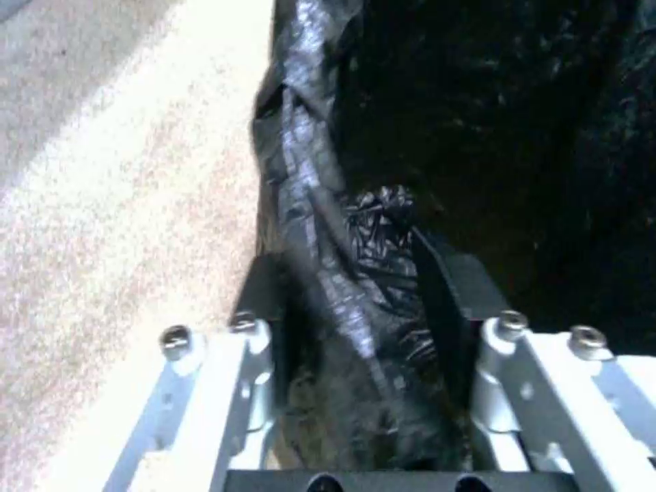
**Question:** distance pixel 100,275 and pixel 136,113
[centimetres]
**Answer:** 13.3

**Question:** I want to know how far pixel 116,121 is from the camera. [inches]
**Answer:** 13.7

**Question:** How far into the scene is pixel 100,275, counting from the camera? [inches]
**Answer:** 12.4

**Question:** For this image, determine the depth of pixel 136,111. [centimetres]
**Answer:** 35.6

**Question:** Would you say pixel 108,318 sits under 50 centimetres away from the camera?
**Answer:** Yes

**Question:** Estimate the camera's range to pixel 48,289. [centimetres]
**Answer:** 30.2

